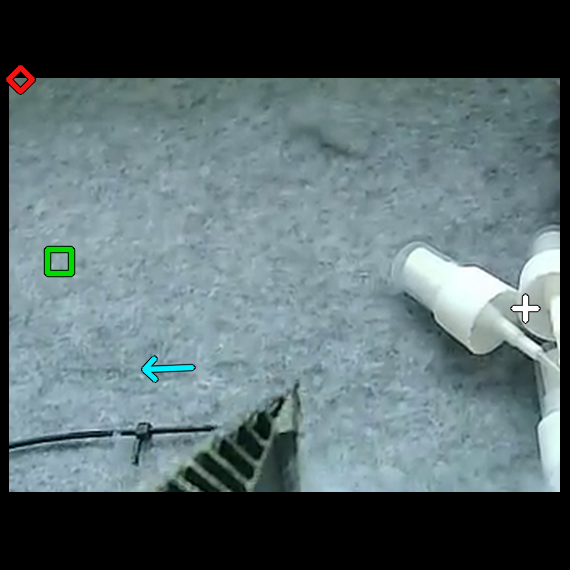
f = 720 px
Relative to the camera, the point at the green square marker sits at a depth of 30 centimeters.
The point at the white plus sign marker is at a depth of 21 centimeters.
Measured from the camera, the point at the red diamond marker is 38 centimeters away.
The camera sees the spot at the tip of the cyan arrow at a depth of 26 centimeters.
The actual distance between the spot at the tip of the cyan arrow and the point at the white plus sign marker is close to 13 centimeters.
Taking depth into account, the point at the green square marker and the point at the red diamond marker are 13 centimeters apart.
